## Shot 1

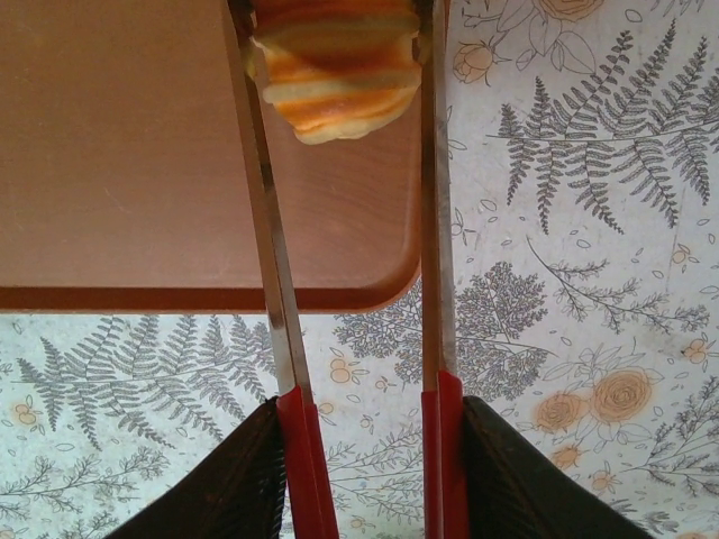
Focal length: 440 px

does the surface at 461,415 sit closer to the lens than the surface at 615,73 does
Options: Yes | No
Yes
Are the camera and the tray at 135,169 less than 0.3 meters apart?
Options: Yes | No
Yes
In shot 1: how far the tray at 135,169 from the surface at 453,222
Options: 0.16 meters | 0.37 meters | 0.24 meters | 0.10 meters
0.16 meters
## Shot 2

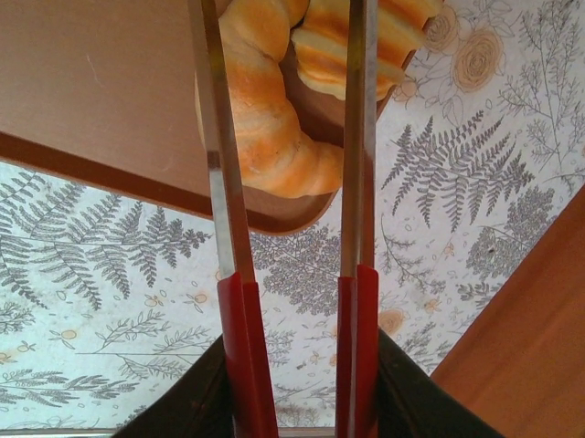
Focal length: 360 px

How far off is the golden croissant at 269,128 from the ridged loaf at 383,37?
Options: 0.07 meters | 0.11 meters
0.07 meters
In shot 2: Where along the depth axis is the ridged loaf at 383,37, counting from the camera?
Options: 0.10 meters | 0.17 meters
0.17 meters
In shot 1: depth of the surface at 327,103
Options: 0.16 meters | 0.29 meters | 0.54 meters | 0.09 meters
0.16 meters
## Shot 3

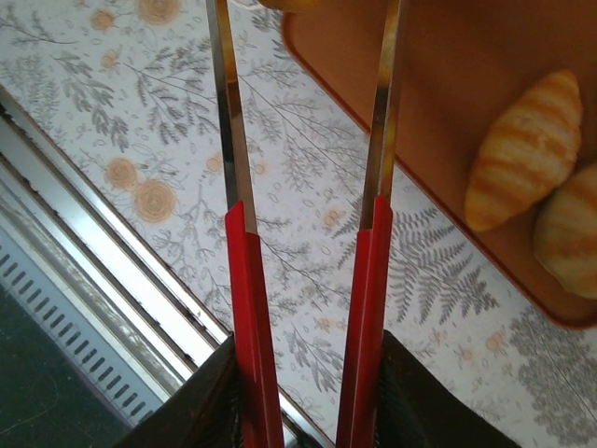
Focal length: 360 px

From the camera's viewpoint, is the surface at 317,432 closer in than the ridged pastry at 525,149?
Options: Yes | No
No
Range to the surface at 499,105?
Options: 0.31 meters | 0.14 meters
0.31 meters
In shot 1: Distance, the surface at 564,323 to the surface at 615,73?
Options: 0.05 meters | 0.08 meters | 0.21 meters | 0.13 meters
0.13 meters
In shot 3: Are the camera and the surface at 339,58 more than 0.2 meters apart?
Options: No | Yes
Yes
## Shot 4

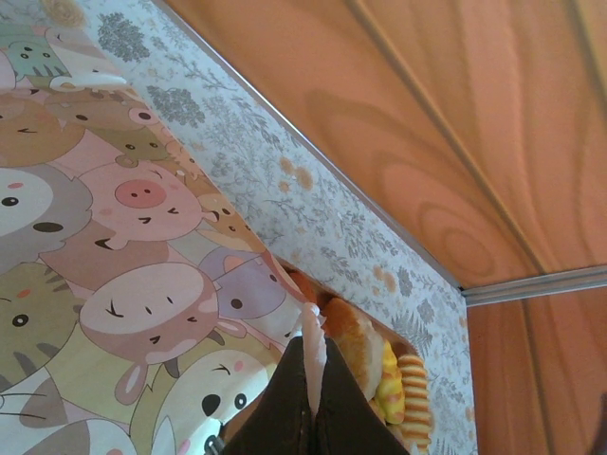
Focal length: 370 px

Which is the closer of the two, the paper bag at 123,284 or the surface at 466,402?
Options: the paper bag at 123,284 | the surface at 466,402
the paper bag at 123,284
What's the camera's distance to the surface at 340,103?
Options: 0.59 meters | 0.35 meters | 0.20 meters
0.59 meters
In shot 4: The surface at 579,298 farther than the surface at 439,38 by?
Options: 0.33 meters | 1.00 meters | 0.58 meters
0.33 meters
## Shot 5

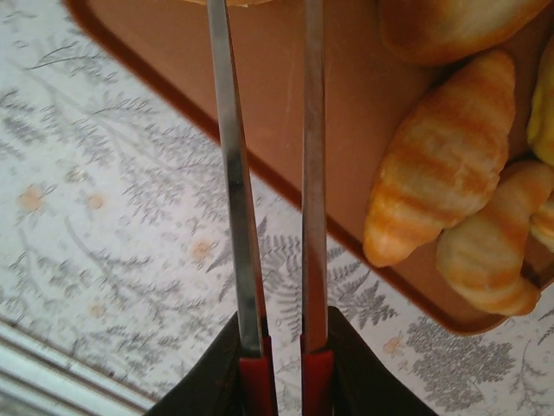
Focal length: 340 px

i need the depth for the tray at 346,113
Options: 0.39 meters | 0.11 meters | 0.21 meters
0.21 meters
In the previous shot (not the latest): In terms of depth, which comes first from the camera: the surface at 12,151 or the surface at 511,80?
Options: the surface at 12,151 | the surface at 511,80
the surface at 12,151
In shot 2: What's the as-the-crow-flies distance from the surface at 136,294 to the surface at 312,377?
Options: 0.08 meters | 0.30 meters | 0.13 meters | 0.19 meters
0.19 meters
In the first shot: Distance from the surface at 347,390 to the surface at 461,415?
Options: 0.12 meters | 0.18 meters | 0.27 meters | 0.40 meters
0.18 meters
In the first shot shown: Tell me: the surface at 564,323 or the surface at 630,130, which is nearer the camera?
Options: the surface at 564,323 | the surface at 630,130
the surface at 630,130
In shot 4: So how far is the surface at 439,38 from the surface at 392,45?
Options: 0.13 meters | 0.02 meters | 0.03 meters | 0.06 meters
0.06 meters
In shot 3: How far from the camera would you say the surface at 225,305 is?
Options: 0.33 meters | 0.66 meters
0.33 meters
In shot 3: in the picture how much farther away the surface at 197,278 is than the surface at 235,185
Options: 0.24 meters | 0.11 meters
0.24 meters
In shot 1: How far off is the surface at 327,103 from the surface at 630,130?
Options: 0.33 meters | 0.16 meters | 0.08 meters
0.16 meters
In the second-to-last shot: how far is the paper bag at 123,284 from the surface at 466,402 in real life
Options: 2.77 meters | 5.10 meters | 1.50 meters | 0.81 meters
0.81 meters
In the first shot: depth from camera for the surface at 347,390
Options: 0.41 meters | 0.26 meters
0.26 meters
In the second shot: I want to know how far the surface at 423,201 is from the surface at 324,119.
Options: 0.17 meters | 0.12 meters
0.12 meters
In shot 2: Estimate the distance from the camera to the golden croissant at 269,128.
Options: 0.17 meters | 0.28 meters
0.17 meters
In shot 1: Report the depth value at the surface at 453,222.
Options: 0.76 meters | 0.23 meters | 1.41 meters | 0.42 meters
0.23 meters
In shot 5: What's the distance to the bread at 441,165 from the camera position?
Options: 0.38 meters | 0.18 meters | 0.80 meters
0.18 meters
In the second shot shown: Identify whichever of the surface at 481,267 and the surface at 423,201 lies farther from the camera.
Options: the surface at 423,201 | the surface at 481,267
the surface at 481,267
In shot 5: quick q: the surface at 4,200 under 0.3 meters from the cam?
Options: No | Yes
Yes
